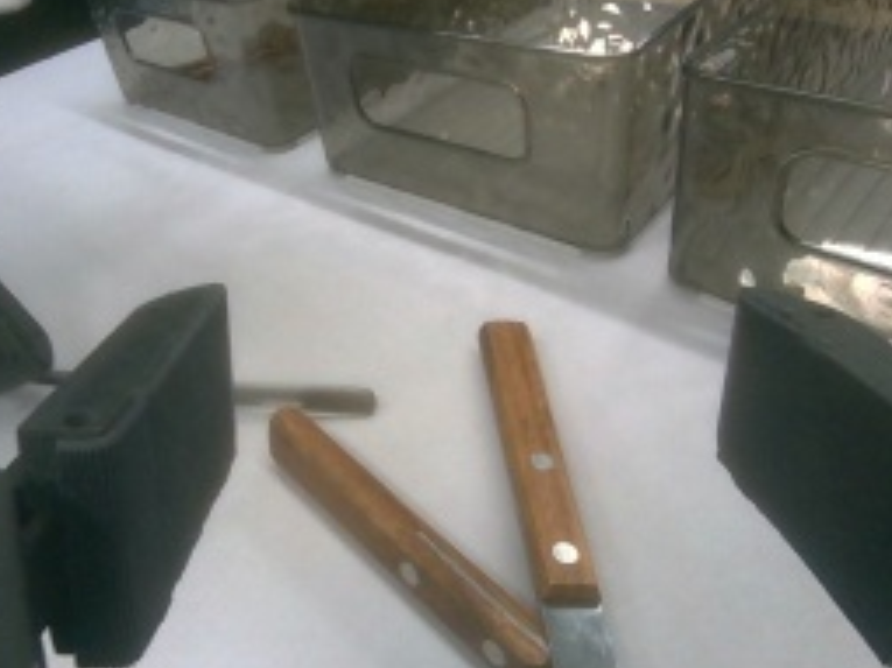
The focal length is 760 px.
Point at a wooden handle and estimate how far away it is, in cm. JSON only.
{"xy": [494, 624], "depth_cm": 16.0}
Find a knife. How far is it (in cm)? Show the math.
Location: (564, 585)
Edges: (522, 518), (577, 505)
Apparent span = √((577 - 522)² + (518 - 505)²) = 57 px
Physical span ≈ 1.3 cm
Distance from the camera = focal length · physical span / apparent span = 760 · 1.3 / 57 = 17.3 cm
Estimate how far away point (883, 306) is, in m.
0.209
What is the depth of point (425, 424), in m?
0.225
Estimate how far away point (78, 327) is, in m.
0.286
